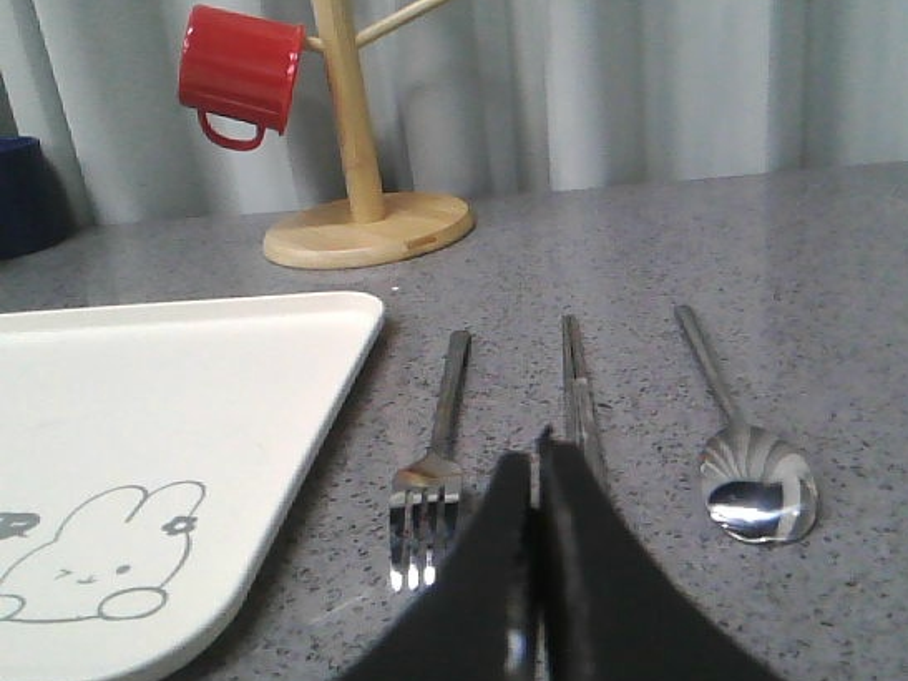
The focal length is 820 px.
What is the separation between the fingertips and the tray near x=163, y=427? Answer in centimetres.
28.6

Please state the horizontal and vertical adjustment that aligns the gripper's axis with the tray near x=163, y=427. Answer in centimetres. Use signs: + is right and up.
-16.0, -11.0

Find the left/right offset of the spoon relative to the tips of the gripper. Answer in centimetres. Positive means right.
7.3

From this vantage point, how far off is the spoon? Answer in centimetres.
27.3

